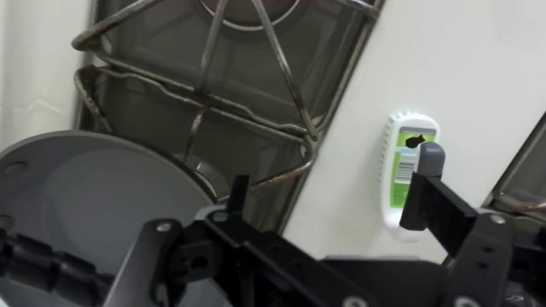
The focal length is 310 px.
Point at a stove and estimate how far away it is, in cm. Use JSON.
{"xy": [215, 85], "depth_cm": 28.9}
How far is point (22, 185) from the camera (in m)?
0.250
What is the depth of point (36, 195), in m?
0.264
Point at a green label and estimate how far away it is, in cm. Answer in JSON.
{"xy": [412, 137], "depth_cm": 26.7}
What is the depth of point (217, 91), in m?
0.291
